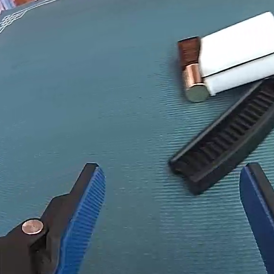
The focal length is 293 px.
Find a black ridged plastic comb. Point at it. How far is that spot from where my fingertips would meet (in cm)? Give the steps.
Where the fingertips would meet: pixel (172, 174), depth ≈ 12.9 cm
Black ridged plastic comb: pixel (234, 131), depth ≈ 17.3 cm
Ahead = object depth - fingertip depth = 17.3 - 12.9 = 4.4 cm
Right of the fingertips ≈ 3.8 cm
Down from the fingertips ≈ -1.4 cm
Total distance = √(ahead² + right² + down²) = √(4.4² + 3.8² + (-1.4)²) = 6.0 cm
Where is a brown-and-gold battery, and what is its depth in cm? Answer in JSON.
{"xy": [192, 72], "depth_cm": 21.3}
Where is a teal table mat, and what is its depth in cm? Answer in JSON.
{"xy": [89, 72], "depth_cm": 28.6}
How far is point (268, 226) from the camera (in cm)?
8.0
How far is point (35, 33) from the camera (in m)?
0.415
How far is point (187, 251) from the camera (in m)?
0.137
